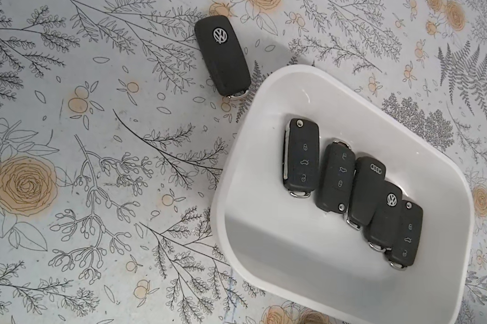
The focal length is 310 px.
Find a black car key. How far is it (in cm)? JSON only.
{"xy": [336, 174], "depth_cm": 30.1}
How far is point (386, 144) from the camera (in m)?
0.30
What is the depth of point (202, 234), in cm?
26.5
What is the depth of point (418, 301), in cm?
31.2
